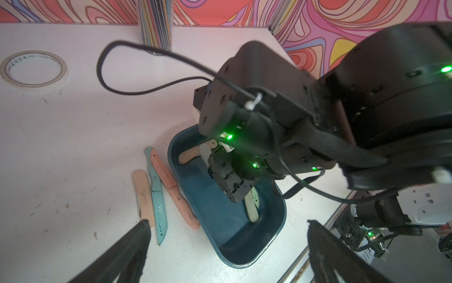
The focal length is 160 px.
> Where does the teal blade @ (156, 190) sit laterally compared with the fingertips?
left 128 mm
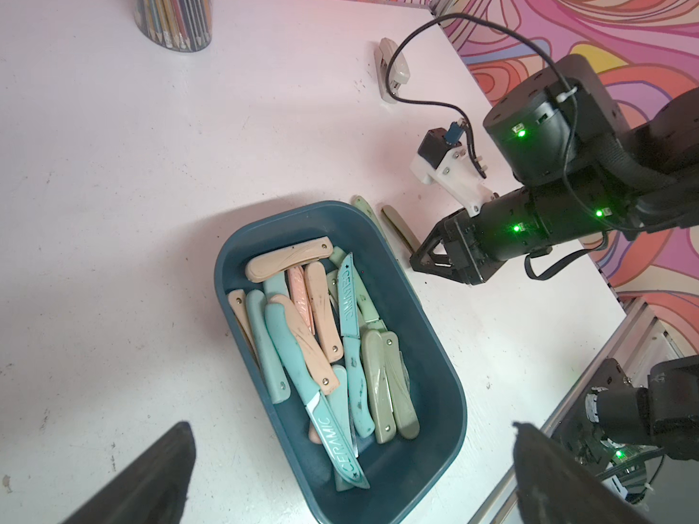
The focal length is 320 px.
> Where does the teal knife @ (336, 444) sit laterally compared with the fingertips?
left 10 mm
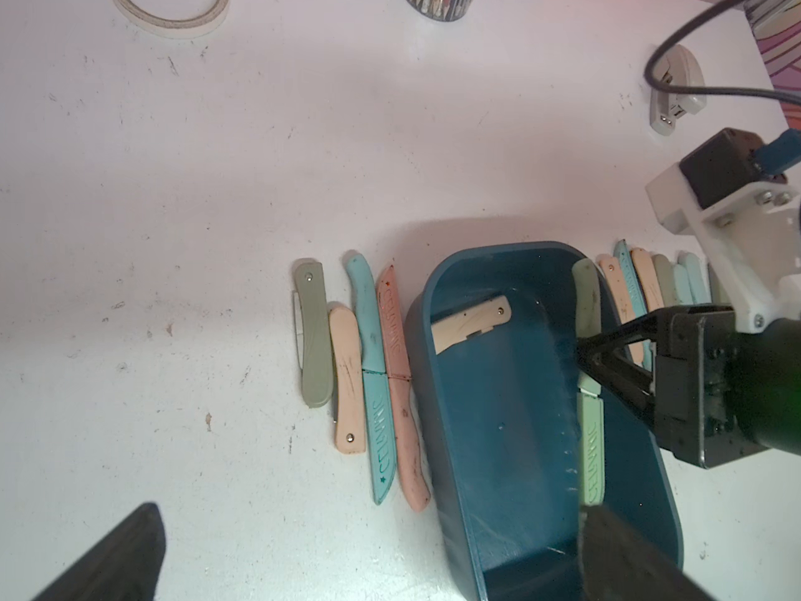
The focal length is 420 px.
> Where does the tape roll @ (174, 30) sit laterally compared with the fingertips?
left 149 mm
